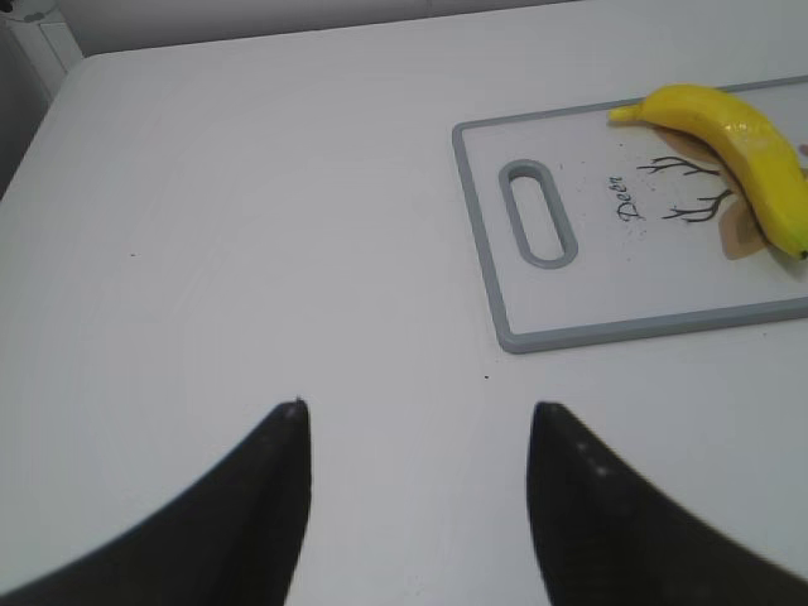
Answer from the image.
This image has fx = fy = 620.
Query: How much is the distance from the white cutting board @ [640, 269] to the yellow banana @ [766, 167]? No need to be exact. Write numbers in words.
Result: eleven centimetres
